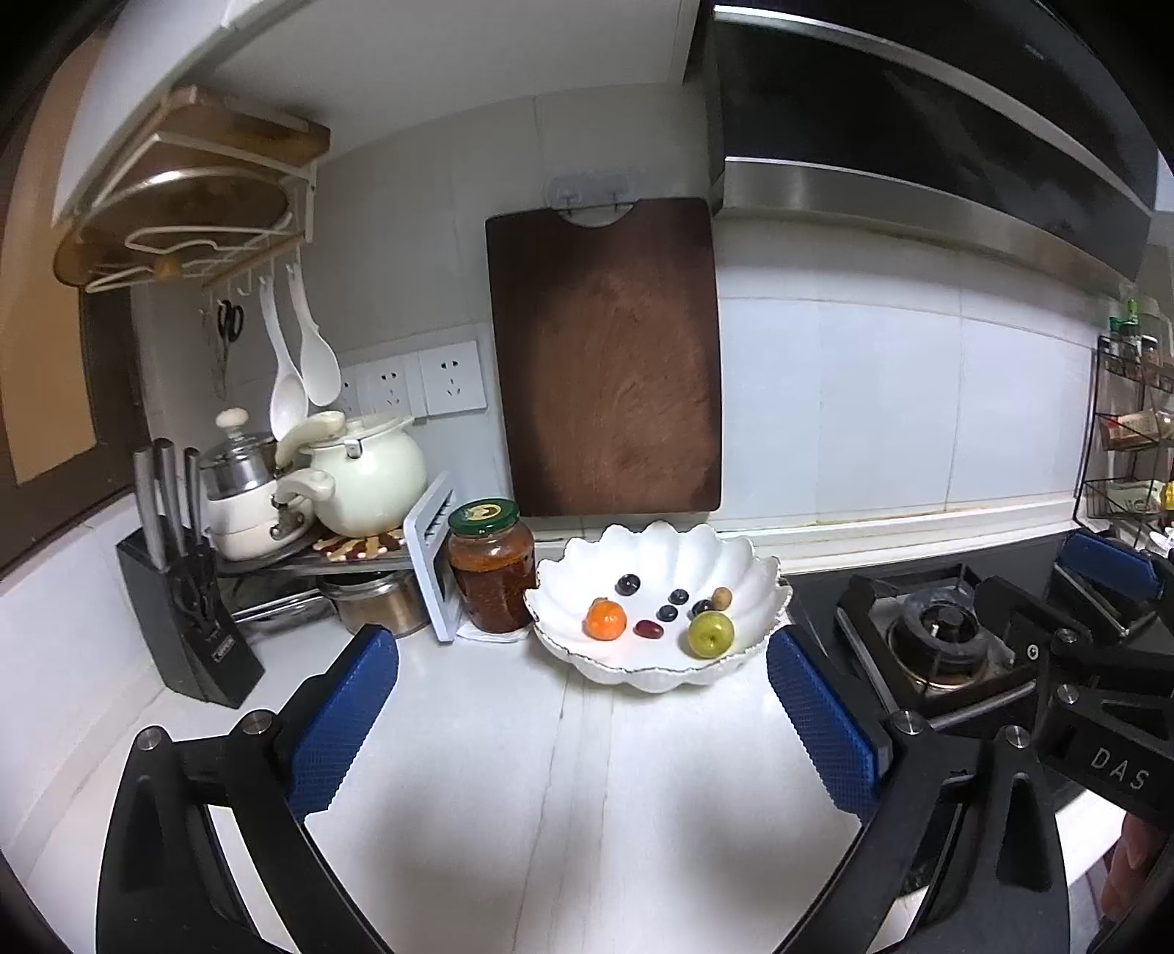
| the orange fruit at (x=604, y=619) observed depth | 0.478 meters |
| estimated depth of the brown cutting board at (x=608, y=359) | 0.516 meters |
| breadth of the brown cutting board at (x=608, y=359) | 0.269 meters |
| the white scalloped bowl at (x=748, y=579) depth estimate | 0.517 meters |
